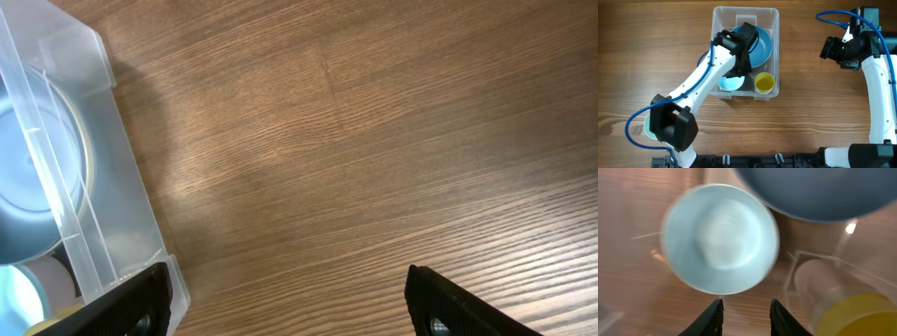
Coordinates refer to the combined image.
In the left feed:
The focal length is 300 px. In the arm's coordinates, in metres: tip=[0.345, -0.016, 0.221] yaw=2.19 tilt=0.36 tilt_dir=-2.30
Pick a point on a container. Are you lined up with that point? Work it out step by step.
Container: at (103, 215)
Spot straight below the gripper: (315, 183)
Gap right in the picture ≈ -0.183 m
Gap up in the picture ≈ -0.021 m
Picture right, in the arm's axes = (cos(yaw), sin(yaw)) = (cos(2.19), sin(2.19)) = (-0.580, 0.814)
Picture up, in the arm's axes = (-sin(yaw), cos(yaw)) = (-0.814, -0.580)
Move = gap right * picture right + gap up * picture up = -0.183 * (-0.580, 0.814) + (-0.021) * (-0.814, -0.580) = (0.123, -0.137) m
Goal = tip + move = (0.345, -0.016) + (0.123, -0.137) = (0.468, -0.153) m
Distance to move = sqrt(0.123^2 + (-0.137)^2) = 0.184 m
Lined up (within 0.02 m)? 0.184 >= 0.02, so no
